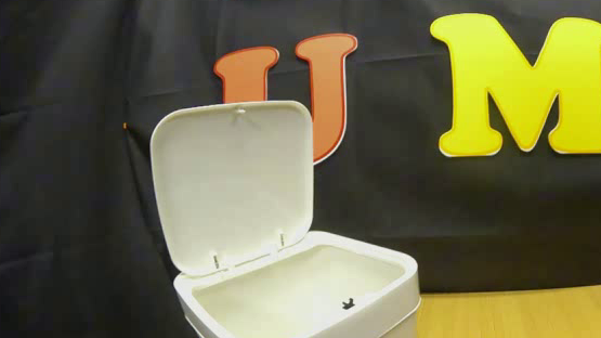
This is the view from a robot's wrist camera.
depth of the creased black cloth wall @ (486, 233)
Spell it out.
Fifty-six centimetres
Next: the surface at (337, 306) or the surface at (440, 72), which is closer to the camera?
The surface at (337, 306)
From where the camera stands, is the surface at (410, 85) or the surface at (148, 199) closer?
The surface at (410, 85)
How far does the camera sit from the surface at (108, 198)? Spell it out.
Seventy-six centimetres
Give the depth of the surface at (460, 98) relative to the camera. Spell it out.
Fifty-five centimetres
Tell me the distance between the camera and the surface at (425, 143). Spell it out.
Fifty-eight centimetres
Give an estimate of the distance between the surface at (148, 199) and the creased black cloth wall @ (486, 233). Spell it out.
Seventy-seven centimetres
